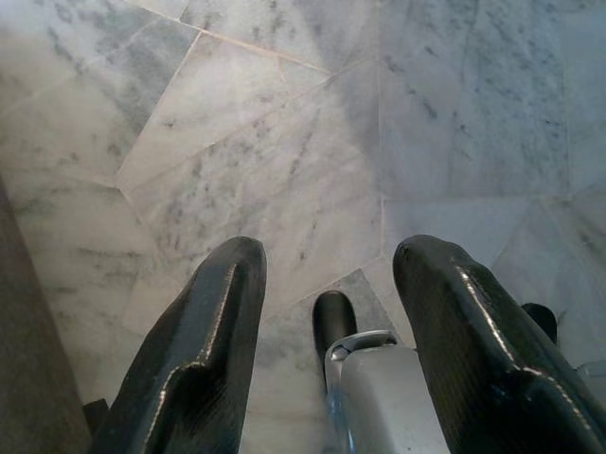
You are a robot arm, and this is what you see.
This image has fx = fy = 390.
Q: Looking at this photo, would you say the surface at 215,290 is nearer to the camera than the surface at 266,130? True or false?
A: True.
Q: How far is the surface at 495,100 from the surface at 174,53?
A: 564 millimetres.
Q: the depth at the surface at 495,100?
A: 651 millimetres.
